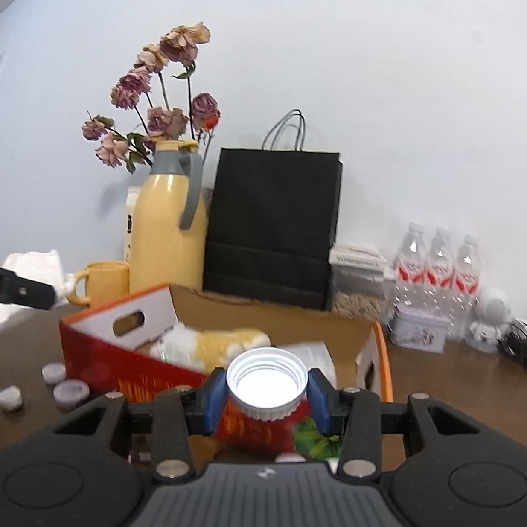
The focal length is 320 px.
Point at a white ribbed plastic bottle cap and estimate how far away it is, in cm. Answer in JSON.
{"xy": [267, 385], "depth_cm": 13.2}
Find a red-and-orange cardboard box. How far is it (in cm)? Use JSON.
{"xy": [130, 368], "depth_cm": 26.0}
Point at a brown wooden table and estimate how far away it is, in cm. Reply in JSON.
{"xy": [458, 397], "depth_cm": 36.0}
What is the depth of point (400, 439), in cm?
27.5
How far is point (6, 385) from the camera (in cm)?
25.9
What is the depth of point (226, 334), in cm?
33.7
